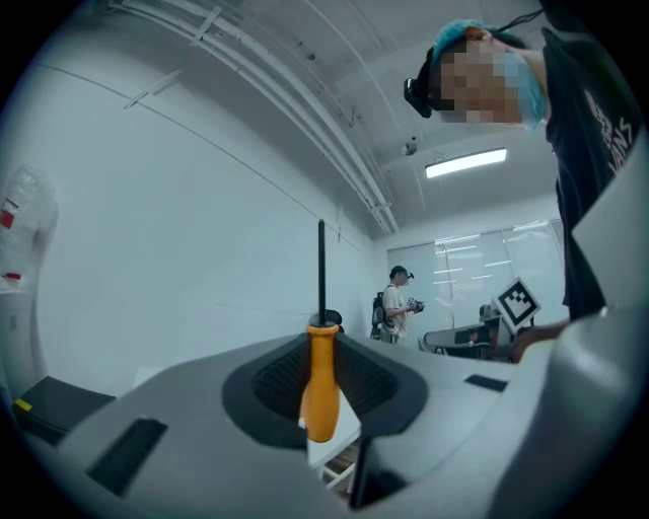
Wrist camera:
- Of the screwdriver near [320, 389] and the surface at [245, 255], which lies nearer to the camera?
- The screwdriver near [320, 389]
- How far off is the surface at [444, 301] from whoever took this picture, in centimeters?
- 204.4 centimeters
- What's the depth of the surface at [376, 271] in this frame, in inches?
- 114.5 inches
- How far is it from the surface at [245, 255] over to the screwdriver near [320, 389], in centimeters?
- 105.7 centimeters
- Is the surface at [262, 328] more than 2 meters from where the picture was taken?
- No
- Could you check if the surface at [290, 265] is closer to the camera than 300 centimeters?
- Yes
